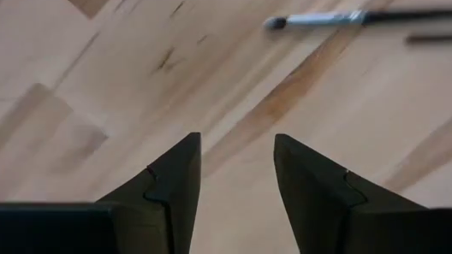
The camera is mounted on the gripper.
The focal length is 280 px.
The sideways correction needed to align the end effector with the brush at x=358, y=17 is 6.5 centimetres right.
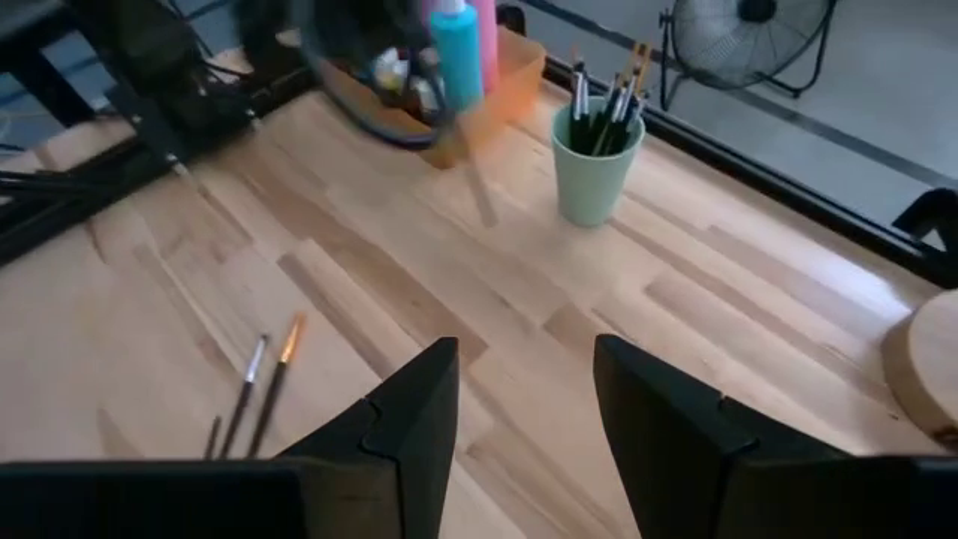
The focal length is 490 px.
The sideways correction needed to align the end effector with the green cup at x=590, y=177 is 8.1 centimetres right.
